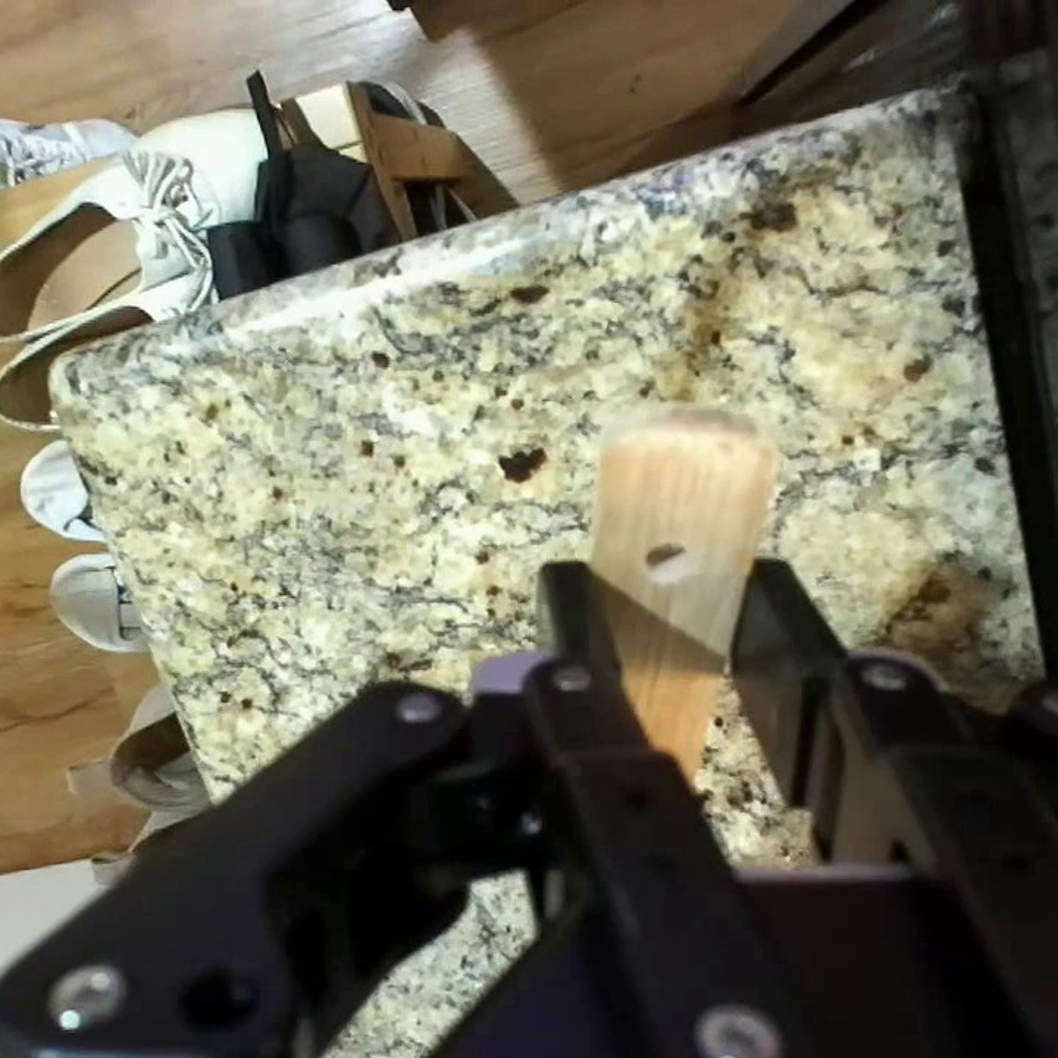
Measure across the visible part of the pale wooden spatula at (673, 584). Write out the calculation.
Real size ≈ 2.3 cm
Edge pixels: (590, 563), (739, 602)
Apparent size = √((739 − 590)² + (602 − 563)²) = 154 px
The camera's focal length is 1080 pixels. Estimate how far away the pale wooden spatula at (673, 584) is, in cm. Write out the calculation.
Depth = focal length × real size ÷ apparent size = 1080 × 2.3 ÷ 154 = 16.1 cm
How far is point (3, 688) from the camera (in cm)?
137.4
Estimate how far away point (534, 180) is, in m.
1.139
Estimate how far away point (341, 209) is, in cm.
68.3
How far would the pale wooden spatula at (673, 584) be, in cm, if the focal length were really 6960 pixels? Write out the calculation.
Depth = focal length × real size ÷ apparent size = 6960 × 2.3 ÷ 154 = 103.9 cm
